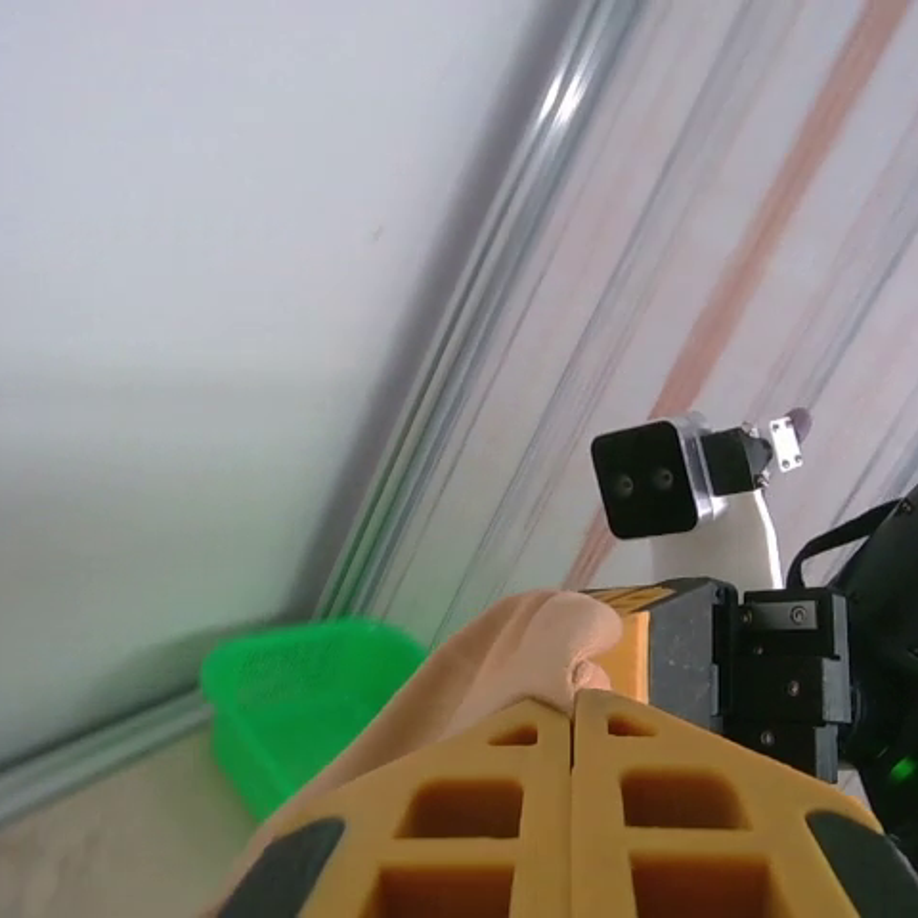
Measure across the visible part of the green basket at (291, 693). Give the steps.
Actual span ~ 22.1 cm
Edge pixels: (214, 756), (367, 620)
Apparent span = sqrt((367 - 214)**2 + (756 - 620)**2) = 205 px
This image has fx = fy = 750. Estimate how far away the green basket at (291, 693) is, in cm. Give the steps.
Depth = focal length * actual span / apparent span = 750 * 22.1 / 205 = 80.9 cm
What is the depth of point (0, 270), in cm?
47.6
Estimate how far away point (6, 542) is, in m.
0.578
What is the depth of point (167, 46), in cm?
49.0
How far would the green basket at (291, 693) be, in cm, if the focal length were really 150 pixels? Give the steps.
Depth = focal length * actual span / apparent span = 150 * 22.1 / 205 = 16.2 cm
